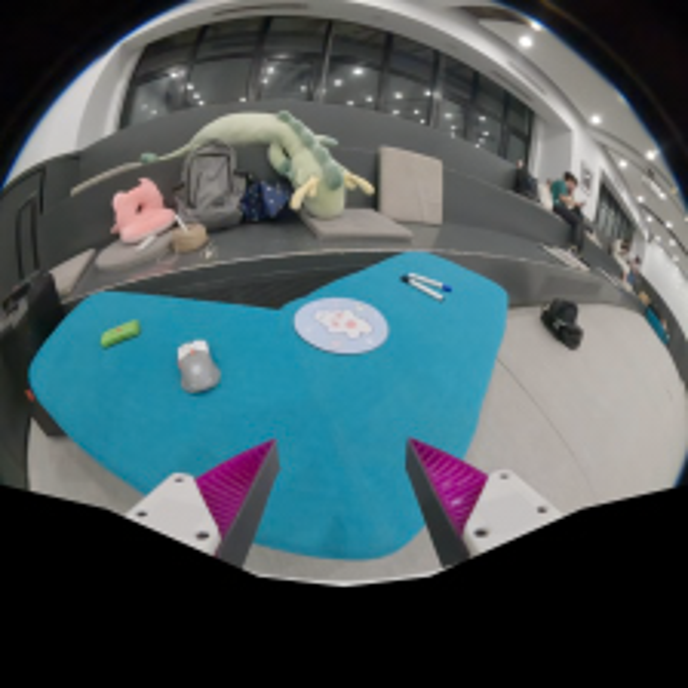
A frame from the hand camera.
Question: Distance of the small grey mouse at pixel (198,367) from the lens? Use a full sentence.
Answer: The small grey mouse at pixel (198,367) sits about 15.3 inches away.

Question: Judging from the image, how far is the teal desk mat at pixel (293,431) from point (357,360)? Tell me briefly.
Answer: About 7.4 inches apart.

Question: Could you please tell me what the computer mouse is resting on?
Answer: The blue-teal surface

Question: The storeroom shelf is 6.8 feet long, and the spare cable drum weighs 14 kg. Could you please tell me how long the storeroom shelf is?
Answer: 6.8 feet

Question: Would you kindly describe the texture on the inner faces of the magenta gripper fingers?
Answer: Ridged, with parallel lines

Question: Distance of the teal desk mat at pixel (293,431) from the lens? Tell me briefly.
Answer: Close to 14.4 inches.

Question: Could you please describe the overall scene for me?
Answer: A gripper with magenta fingers reaches over a blue-teal surface holding a mouse, a round pad, two pens and a small green item. Behind it is dark tiered seating with bags, cushions and plush toys, including a long green dragon-like one. Large dark windows and ceiling lights are visible, and a person sits in the background on the right.

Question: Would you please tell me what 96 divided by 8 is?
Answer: 96 divided by 8 is 12.

Question: Pick the farther one: the point at pixel (403,179) or the pink toy at pixel (142,210). Tell me briefly.
Answer: The point at pixel (403,179) is further away.

